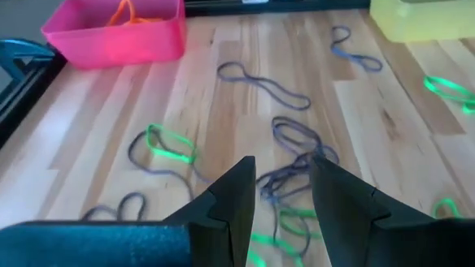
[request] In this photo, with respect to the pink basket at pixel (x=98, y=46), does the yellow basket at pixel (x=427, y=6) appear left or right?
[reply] right
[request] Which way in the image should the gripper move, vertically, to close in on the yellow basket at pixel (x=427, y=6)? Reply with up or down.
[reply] up
